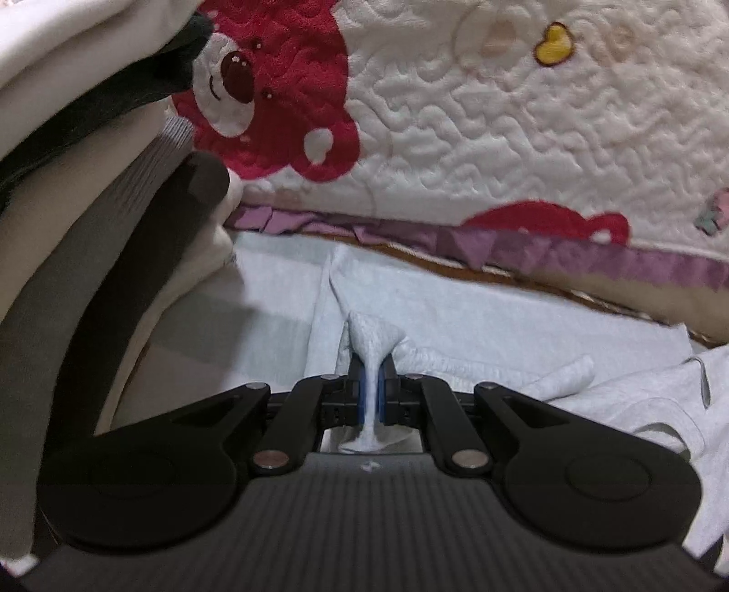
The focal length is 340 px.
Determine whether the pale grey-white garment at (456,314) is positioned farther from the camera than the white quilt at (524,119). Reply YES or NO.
YES.
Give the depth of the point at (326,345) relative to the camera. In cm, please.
26.4 centimeters.
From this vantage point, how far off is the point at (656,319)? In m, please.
0.352 meters.
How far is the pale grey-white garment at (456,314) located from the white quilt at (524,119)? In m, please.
0.187 meters.
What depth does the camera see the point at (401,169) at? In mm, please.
294 millimeters.
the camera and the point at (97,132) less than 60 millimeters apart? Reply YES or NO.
NO.
